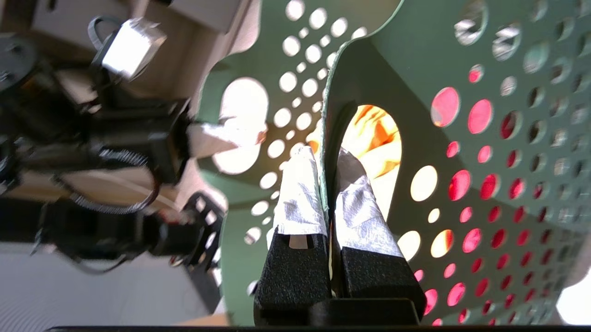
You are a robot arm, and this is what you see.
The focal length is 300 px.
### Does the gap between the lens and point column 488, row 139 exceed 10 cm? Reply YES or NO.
YES

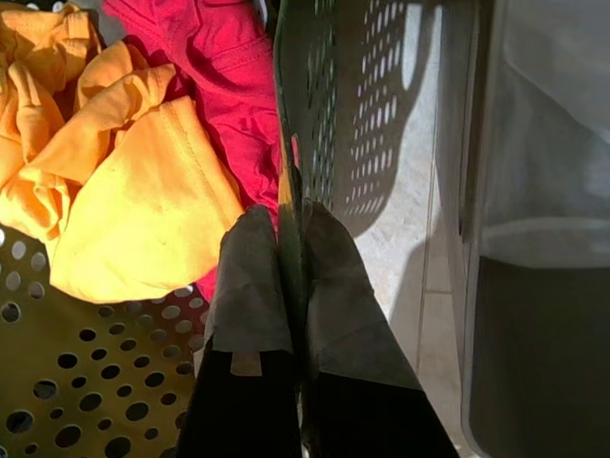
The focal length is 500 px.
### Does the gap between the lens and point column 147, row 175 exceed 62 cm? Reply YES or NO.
NO

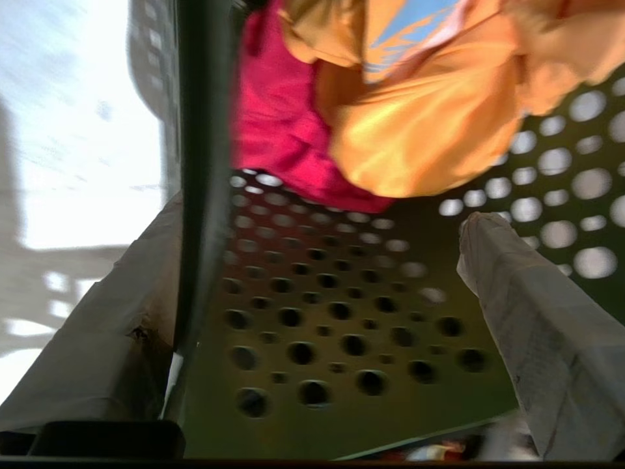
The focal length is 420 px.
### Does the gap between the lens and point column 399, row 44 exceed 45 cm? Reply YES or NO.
NO

